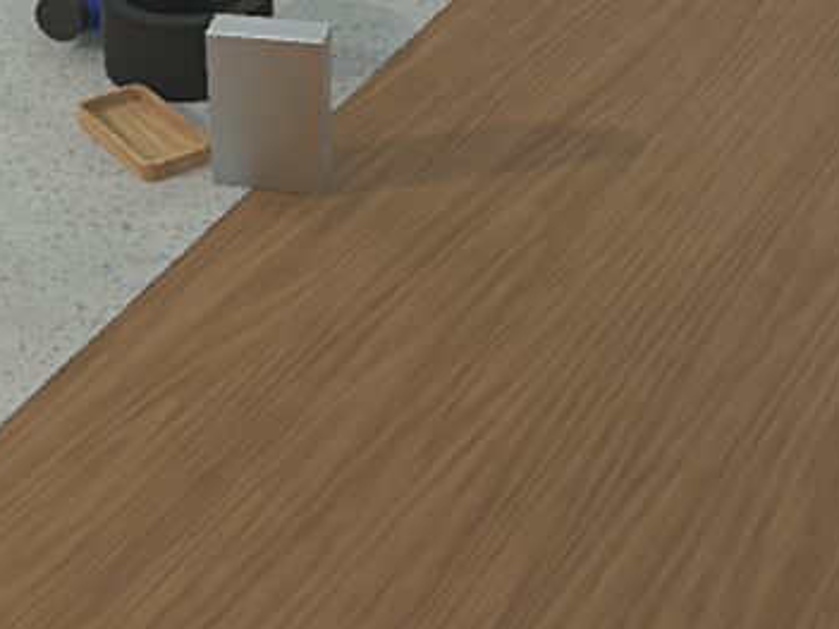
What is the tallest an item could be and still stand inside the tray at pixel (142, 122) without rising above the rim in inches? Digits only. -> 0.3
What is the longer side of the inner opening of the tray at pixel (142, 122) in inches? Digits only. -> 3.0
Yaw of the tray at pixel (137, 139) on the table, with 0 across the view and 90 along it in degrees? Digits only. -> 53
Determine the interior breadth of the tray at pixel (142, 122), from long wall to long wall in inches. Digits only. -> 1.4
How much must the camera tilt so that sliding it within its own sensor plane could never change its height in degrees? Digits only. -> 54
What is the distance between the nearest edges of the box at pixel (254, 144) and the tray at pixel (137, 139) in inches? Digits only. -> 0.3
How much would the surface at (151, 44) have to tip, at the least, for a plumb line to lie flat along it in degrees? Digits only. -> 0
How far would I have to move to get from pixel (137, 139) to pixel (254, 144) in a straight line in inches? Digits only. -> 3.3
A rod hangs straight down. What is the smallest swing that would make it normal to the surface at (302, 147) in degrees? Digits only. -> 90
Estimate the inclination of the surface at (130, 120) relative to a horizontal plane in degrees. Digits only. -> 0
